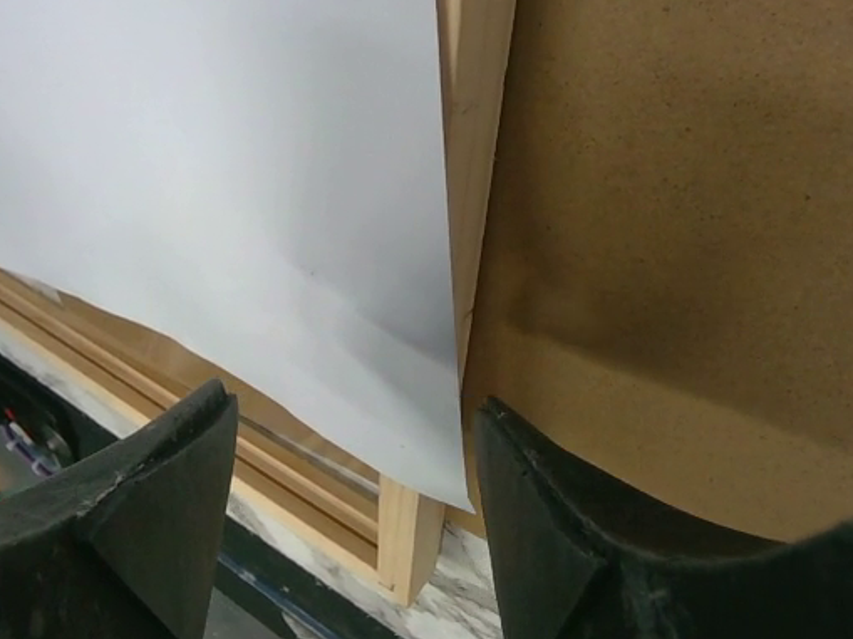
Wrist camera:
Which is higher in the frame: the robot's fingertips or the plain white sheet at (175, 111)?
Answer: The plain white sheet at (175, 111)
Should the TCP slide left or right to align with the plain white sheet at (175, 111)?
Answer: Left
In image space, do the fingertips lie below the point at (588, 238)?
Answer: Yep
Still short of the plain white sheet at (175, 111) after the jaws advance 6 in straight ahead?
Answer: Nope
